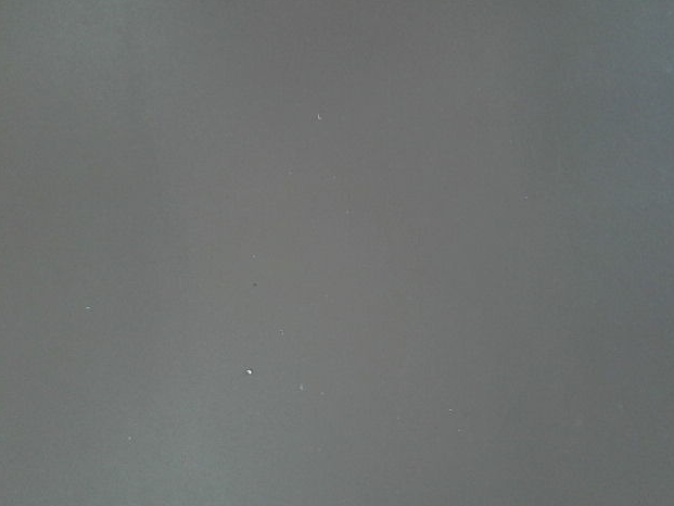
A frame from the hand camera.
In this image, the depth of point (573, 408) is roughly 32.9 centimeters.
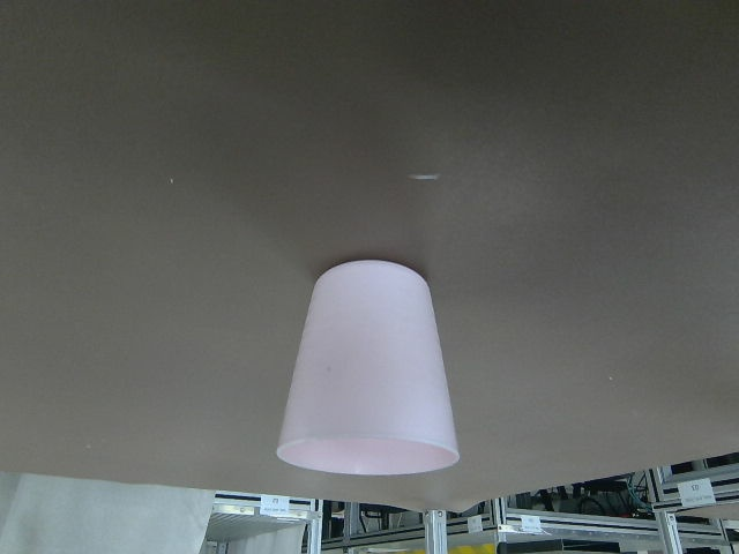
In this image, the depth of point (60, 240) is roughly 23.9 centimeters.
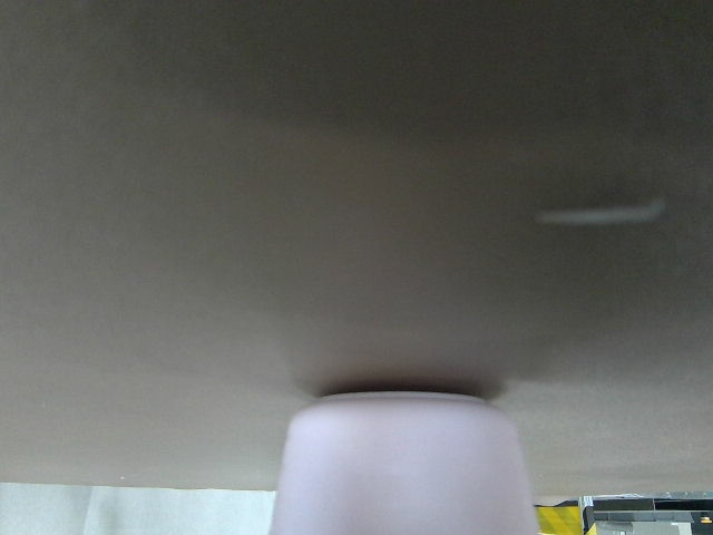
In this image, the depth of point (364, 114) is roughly 4.0 centimeters.
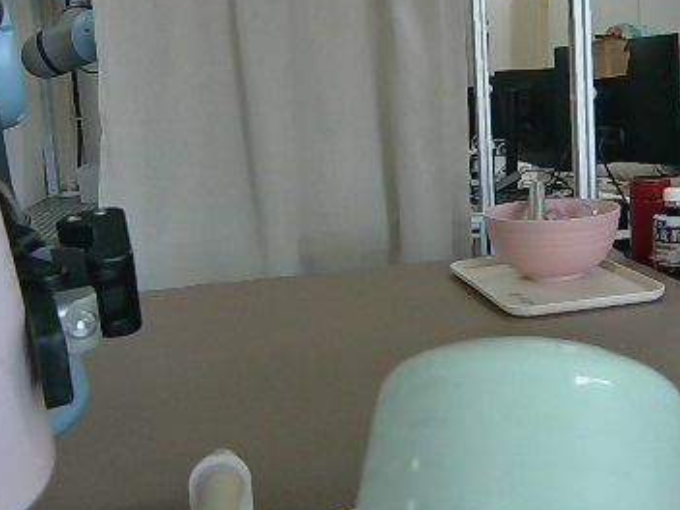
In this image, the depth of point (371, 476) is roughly 14.9 centimeters.
